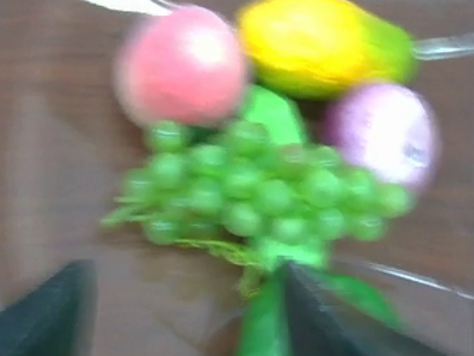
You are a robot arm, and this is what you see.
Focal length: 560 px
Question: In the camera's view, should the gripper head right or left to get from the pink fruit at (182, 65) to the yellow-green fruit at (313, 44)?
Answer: Right

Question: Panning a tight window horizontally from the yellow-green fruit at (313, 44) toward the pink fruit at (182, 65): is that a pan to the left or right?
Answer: Left

